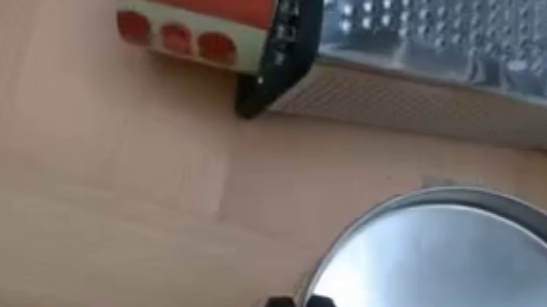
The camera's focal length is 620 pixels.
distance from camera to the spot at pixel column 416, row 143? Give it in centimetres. The depth is 30.7cm.
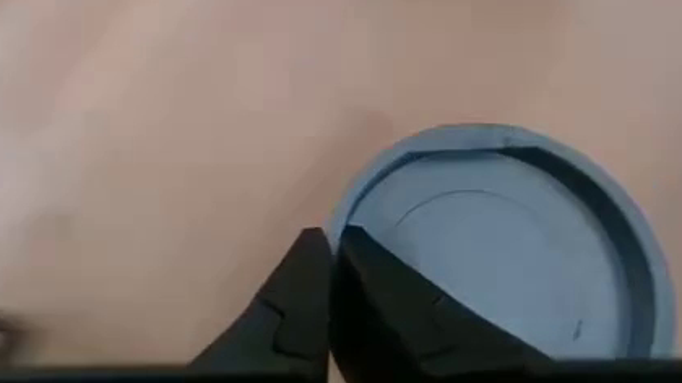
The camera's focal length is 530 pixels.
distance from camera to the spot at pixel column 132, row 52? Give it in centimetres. The depth is 18.1cm.
